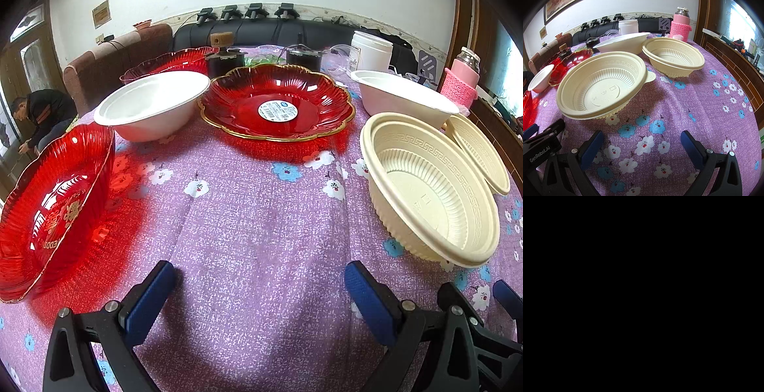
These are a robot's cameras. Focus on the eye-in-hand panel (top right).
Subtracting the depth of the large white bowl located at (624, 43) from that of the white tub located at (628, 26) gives 104 millimetres.
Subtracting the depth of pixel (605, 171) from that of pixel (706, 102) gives 57 millimetres.
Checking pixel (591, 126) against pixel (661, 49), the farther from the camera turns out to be pixel (661, 49).
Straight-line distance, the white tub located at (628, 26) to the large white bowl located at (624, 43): 202 millimetres.
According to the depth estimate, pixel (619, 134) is 107 millimetres from the camera.
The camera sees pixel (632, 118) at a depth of 121 millimetres.
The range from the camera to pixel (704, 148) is 63 millimetres.
